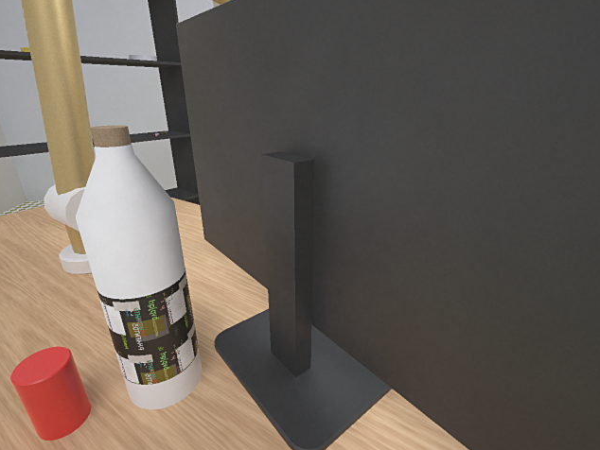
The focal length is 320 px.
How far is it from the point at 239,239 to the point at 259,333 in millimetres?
143

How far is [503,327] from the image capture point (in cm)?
20.4

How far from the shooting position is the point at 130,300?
30.7cm

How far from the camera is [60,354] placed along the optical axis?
1.101 feet

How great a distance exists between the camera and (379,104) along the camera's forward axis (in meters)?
0.23

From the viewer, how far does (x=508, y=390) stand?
0.21 m

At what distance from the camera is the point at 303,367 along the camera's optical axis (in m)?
0.40

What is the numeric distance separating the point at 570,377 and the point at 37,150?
1.45 meters

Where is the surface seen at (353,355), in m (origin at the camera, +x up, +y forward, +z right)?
(-0.139, 0.336, 0.057)

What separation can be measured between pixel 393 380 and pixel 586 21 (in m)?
0.29

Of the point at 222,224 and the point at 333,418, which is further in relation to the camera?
the point at 222,224

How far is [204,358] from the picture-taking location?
1.429 ft

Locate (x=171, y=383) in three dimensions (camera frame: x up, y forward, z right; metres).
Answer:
(-0.181, 0.361, -0.147)

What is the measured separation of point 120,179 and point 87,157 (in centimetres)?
41.1

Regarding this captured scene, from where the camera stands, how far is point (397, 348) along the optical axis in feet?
0.93

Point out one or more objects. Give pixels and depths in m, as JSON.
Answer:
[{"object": "bottle", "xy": [139, 272], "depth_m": 0.300}, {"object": "cylinder", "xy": [52, 392], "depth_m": 0.315}, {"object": "monitor", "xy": [409, 209], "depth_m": 0.237}]

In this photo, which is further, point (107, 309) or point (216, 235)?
point (216, 235)

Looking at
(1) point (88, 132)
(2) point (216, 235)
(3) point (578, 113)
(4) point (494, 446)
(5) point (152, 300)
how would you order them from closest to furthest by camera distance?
(3) point (578, 113), (4) point (494, 446), (5) point (152, 300), (2) point (216, 235), (1) point (88, 132)
